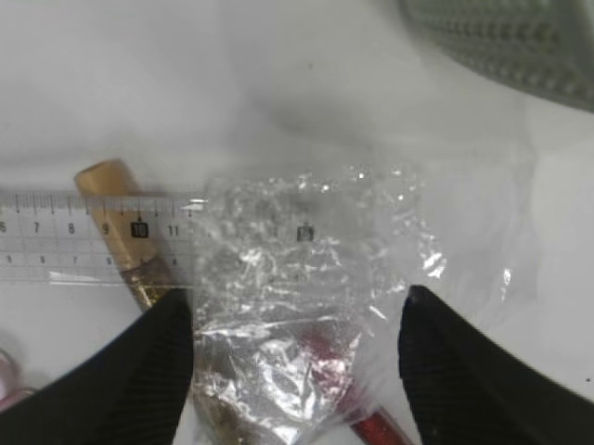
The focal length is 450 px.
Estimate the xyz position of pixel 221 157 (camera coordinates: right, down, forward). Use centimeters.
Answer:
(-2.5, -1.6, 14.9)

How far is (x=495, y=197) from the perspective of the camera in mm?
170

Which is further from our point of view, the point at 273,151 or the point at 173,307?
the point at 273,151

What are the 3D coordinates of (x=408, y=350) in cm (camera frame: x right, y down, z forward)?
(2.7, 3.5, 11.1)

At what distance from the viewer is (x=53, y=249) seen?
0.145 meters

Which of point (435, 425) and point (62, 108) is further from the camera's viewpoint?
point (62, 108)

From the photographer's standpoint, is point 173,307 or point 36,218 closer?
point 173,307

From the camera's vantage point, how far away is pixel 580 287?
0.191m

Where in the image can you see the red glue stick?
(371, 428)

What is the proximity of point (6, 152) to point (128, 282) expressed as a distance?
5.4cm

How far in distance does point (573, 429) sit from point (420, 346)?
43mm

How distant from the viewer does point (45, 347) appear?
0.162m

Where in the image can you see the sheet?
(306,278)

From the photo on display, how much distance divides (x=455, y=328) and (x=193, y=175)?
94 millimetres

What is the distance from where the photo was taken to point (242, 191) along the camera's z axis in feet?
0.468

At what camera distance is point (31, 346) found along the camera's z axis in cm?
16.1

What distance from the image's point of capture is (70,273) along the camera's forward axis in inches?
5.88

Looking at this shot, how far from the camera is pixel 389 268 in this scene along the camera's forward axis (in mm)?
170

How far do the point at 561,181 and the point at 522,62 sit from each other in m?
0.112
